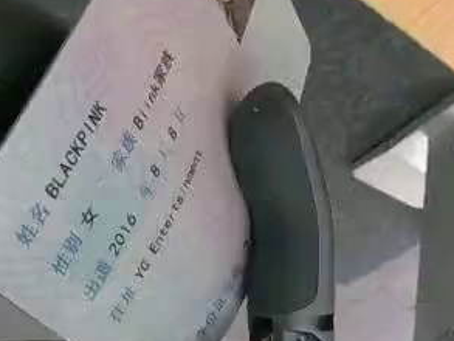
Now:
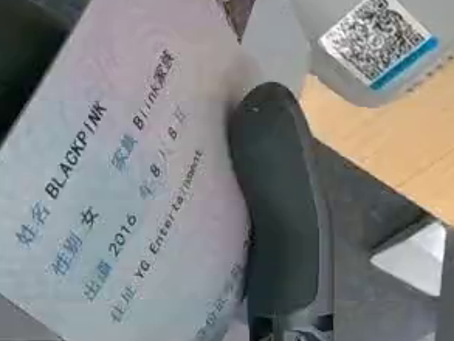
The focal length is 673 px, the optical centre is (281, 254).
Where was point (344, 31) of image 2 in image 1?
out of view
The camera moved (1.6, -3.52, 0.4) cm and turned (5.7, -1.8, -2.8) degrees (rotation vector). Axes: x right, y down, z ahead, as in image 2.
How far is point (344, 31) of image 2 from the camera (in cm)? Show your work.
Match in image 1: out of view, so can't triangulate
Depth by eye ≈ 18.0 cm
